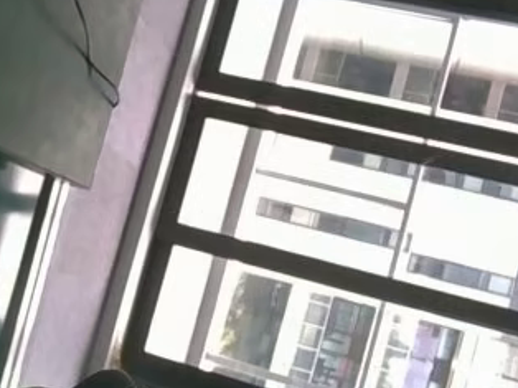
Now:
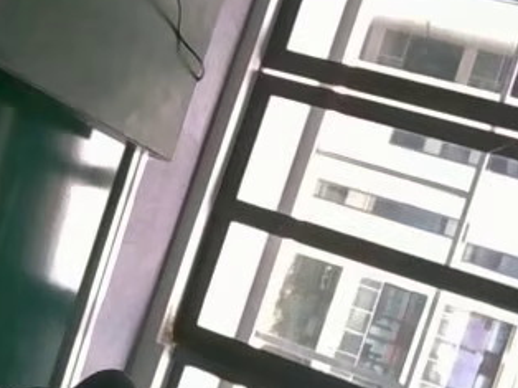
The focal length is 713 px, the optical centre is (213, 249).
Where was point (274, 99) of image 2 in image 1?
[210, 122]
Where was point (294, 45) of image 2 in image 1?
[227, 67]
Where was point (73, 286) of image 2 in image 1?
[1, 320]
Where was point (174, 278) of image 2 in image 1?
[118, 304]
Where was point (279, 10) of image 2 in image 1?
[210, 33]
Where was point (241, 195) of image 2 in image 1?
[182, 218]
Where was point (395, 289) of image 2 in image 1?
[344, 303]
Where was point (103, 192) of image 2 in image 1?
[24, 224]
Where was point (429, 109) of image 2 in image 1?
[364, 125]
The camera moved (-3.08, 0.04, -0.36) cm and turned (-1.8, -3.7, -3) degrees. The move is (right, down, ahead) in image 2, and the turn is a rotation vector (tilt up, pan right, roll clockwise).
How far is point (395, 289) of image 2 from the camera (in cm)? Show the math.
In image 1: (344, 303)
Lens distortion: small
With the camera's turn undone = (344, 303) rotated by (1.8, 3.7, 3) degrees = (389, 289)
Disparity in x = 389 - 395 = -6 px, too small to triangulate
Depth by eye: about 245.3 cm
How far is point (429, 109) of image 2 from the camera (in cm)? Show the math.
In image 1: (364, 125)
Lens distortion: small
With the camera's turn undone = (364, 125) rotated by (1.8, 3.7, 3) degrees = (421, 109)
Disparity in x = 421 - 429 = -8 px, too small to triangulate
Depth by eye: about 251.6 cm
